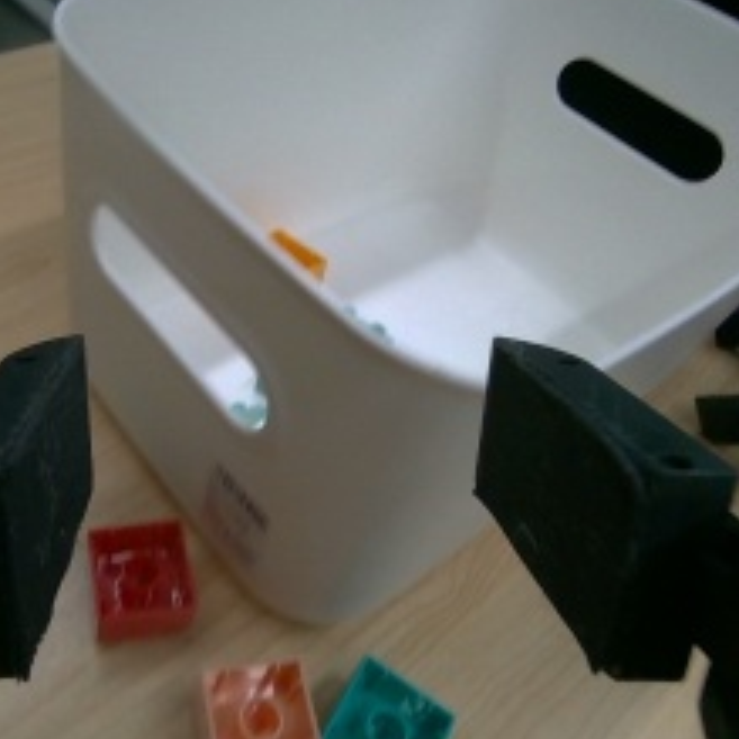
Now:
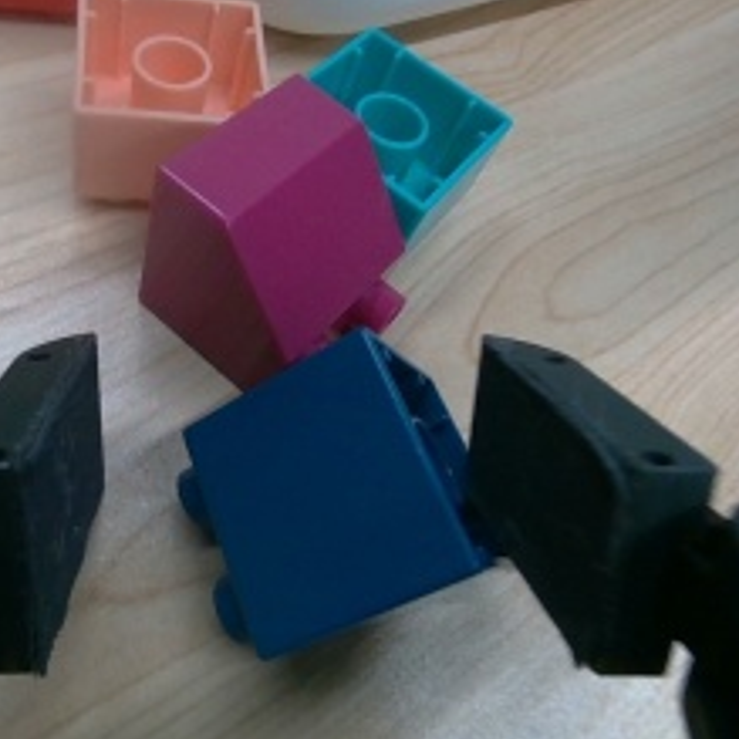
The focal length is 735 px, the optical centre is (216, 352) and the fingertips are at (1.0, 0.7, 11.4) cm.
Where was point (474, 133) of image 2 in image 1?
[434, 730]
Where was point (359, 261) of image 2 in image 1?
out of view
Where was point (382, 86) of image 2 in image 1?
[372, 690]
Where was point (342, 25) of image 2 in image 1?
[342, 620]
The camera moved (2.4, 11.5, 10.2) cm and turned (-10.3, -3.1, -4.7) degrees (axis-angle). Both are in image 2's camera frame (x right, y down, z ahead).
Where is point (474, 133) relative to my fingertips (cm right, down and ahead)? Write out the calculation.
Same point in image 1: (434, 730)
Lens distortion: small
Without the rotation = (434, 730) rotated by (10.3, 3.1, 4.7) degrees = (435, 597)
Shift in y = 597 − 133 = 464 px
Pixels from centre = 597 − 352 = 245 px
Depth = (focal length × move down − pixels from centre × move ahead) ÷ shift = (735 × 11.5 − 245 × 10.2) ÷ 464 = (8452.5 − 2499) ÷ 464 = 5953.5 ÷ 464 = 12.8 cm
Right of the camera = (x − centre x) × depth ÷ focal length = (474 − 216) × 12.8 ÷ 735 = 4.5 cm
Down from the camera = (y − centre y) × depth ÷ focal length = (133 − 352) × 12.8 ÷ 735 = -3.8 cm
Offset = (right, down, depth) − fingertips = (4.5, -3.8, 12.8) − (1.0, 0.7, 11.4) = (3.5, -4.5, 1.4) cm
Would closing now pinch that exact spot? no
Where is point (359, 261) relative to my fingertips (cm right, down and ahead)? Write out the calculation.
Same point in image 1: out of view, so can't triangulate
Estimated depth ≈ 11.2 cm
Right of the camera = (x − centre x) × depth ÷ focal length = (359 − 216) × 11.2 ÷ 735 = 2.2 cm
Down from the camera = (y − centre y) × depth ÷ focal length = (261 − 352) × 11.2 ÷ 735 = -1.4 cm
Offset = (right, down, depth) − fingertips = (2.2, -1.4, 11.2) − (1.0, 0.7, 11.4) = (1.2, -2.1, -0.2) cm
Would closing now pinch that exact spot? no
